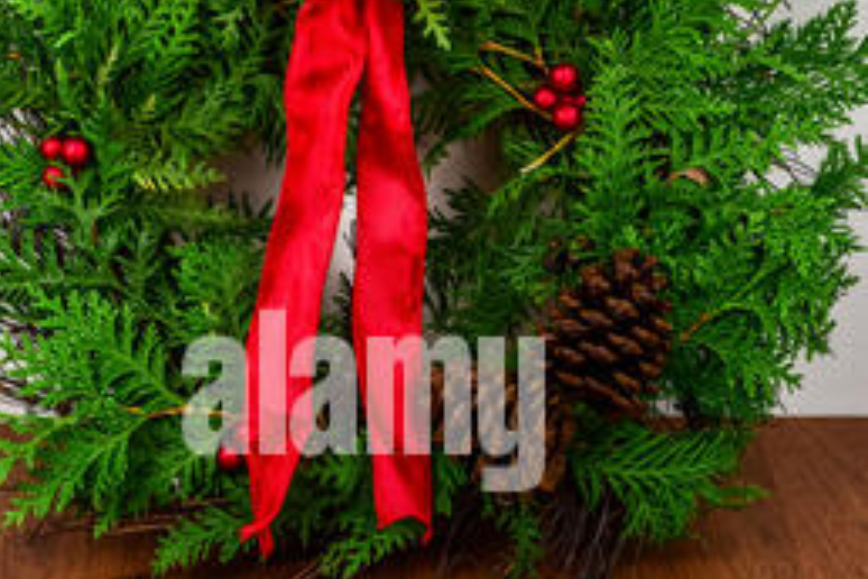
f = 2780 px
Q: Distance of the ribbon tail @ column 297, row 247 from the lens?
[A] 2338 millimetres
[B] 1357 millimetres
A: B
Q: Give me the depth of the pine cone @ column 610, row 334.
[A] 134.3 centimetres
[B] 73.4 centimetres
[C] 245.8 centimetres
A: A
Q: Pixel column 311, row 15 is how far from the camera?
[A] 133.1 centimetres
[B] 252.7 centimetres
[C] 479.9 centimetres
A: A
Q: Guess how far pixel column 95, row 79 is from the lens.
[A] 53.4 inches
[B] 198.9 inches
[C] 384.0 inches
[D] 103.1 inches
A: A
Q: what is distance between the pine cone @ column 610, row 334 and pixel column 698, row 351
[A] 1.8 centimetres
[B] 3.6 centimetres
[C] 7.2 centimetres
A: C
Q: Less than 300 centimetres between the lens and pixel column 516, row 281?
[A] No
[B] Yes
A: B
